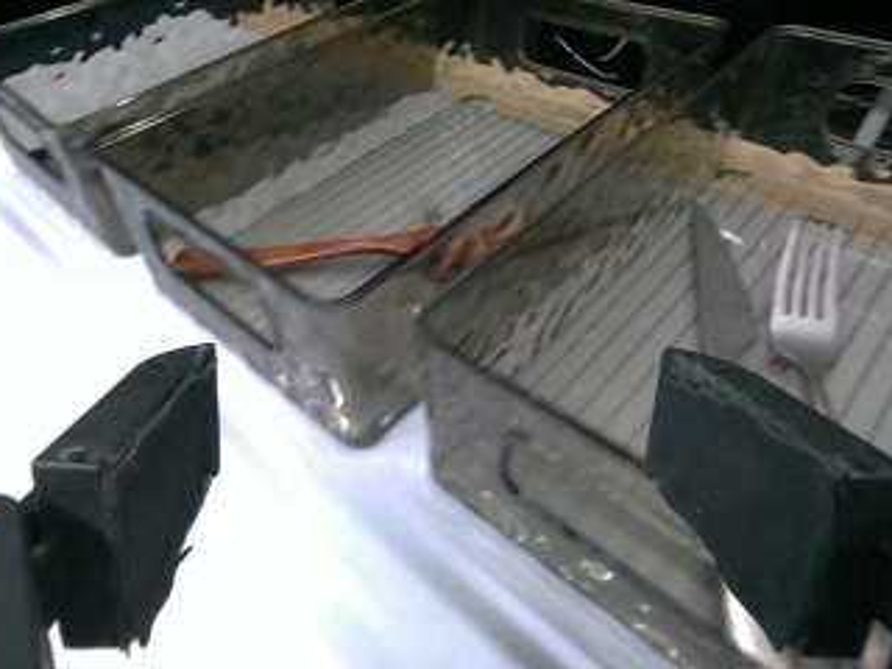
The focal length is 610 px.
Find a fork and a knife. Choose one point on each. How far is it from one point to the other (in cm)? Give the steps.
Fork: at (806, 308), depth ≈ 25.0 cm
Knife: at (723, 302), depth ≈ 25.7 cm
Offset in the image plane ≈ 3.1 cm
Depth offset = 25.7 - 25.0 = 0.7 cm
Total distance = √(offset in the image plane² + depth offset²) = √(3.1² + 0.7²) = 3.2 cm
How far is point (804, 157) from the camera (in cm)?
29.7
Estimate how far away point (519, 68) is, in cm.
37.1
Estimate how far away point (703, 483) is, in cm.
8.4
